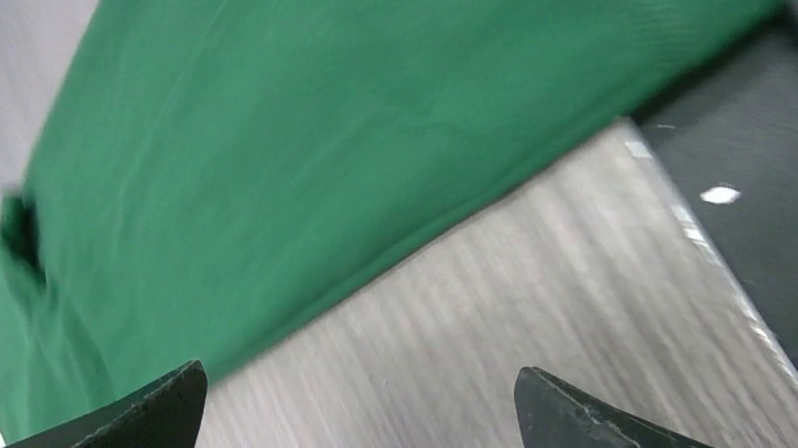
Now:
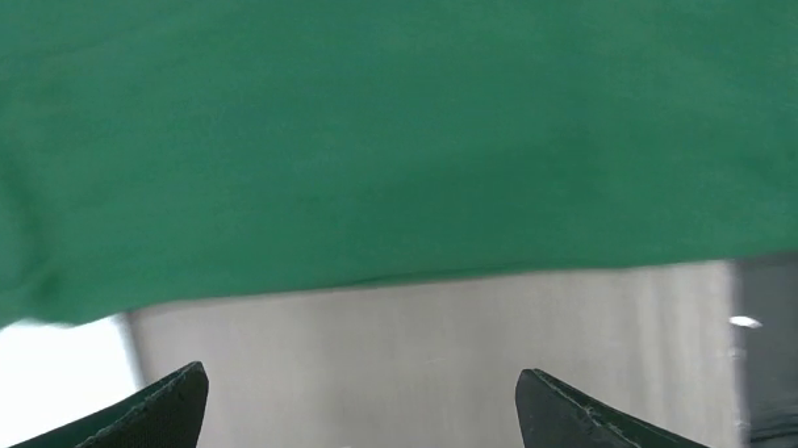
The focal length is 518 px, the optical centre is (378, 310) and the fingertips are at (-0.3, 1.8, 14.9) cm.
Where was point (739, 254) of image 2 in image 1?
[620, 107]
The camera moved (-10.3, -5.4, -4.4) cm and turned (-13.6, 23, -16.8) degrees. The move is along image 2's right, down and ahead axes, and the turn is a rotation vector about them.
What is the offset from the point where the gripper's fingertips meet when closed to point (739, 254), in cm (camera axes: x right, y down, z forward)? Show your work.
Same point in image 1: (620, 107)
Lens distortion: small
Corrected for the turn = (620, 107) rotated by (13.6, -23, 16.8) degrees = (475, 37)
Parallax in x = 475 - 739 = -264 px
Pixels from centre = 475 - 378 = 97 px
Depth = (focal length * move right - pixels from centre * move ahead) / parallax = (518 * (-10.3) - 97 * (-4.4)) / (-264) = (-5335.4 - (-426.8)) / (-264) = -4908.6 / (-264) = 18.6 cm
Right of the camera = (x - centre x) * depth / focal length = (739 - 378) * 18.6 / 518 = 13.0 cm
Down from the camera = (y - centre y) * depth / focal length = (254 - 310) * 18.6 / 518 = -2.0 cm
Offset = (right, down, depth) - fingertips = (13.0, -2.0, 18.6) - (-0.3, 1.8, 14.9) = (13.3, -3.8, 3.7) cm
Is that point where the fingertips would close? no
